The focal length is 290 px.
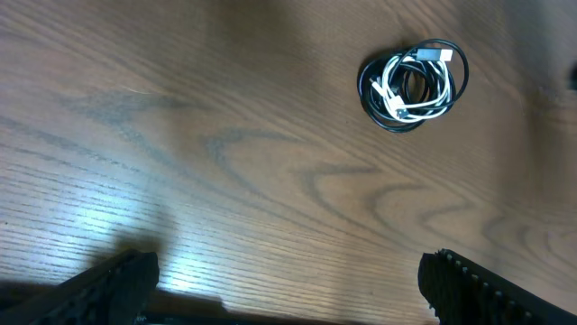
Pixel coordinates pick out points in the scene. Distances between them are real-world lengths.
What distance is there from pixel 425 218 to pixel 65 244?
418 mm

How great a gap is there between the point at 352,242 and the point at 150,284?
1.005 ft

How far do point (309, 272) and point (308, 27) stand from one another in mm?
278

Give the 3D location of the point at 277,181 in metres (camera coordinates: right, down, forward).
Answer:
(-0.014, 0.021, 0.321)

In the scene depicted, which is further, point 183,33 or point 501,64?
point 501,64

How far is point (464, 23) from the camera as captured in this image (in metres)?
0.41

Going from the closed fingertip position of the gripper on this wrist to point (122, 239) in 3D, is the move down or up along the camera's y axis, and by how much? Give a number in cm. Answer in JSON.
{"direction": "down", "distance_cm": 3.7}

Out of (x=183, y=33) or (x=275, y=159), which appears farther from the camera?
(x=275, y=159)

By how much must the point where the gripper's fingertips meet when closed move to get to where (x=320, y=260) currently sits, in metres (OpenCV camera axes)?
(0.037, 0.083, 0.255)

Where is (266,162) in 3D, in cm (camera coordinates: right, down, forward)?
(-2.6, 0.0, 31.4)

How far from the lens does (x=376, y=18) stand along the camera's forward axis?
0.35 meters

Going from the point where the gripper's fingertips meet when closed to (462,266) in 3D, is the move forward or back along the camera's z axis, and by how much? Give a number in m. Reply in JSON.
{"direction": "back", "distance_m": 0.019}

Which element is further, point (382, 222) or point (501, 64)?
point (501, 64)

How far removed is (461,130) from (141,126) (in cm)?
41.5

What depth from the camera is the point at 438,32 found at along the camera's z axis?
393 mm

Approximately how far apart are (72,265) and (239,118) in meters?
0.20

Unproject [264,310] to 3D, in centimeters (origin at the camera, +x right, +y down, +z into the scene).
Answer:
(-2.9, 16.5, 32.8)

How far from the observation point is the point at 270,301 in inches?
12.96

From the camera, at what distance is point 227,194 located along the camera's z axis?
0.30 m

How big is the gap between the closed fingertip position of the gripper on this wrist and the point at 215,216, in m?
0.22

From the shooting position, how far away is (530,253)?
51.6 centimetres

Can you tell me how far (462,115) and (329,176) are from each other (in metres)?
0.23

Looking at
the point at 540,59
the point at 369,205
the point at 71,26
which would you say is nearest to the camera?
the point at 71,26

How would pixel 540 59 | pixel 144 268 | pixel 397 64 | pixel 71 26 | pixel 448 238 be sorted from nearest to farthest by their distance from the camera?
pixel 144 268 → pixel 71 26 → pixel 397 64 → pixel 448 238 → pixel 540 59

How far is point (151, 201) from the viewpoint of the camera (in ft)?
0.90

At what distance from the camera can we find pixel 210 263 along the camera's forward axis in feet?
0.98

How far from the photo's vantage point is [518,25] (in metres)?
0.46
